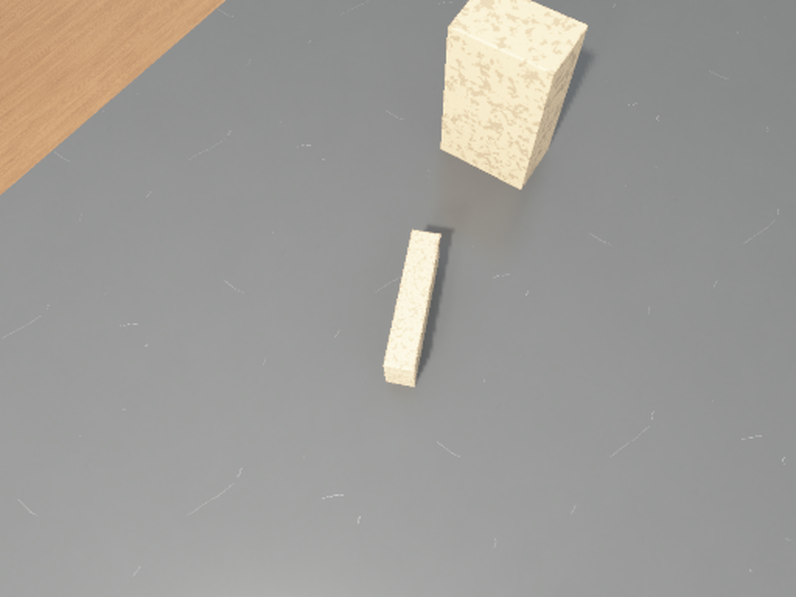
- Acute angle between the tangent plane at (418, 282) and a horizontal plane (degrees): 0
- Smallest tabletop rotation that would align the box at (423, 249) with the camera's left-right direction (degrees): 79
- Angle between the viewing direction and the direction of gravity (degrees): 23
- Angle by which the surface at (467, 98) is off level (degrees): 90
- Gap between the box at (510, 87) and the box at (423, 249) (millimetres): 68
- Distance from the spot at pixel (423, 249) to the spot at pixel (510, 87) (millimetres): 94
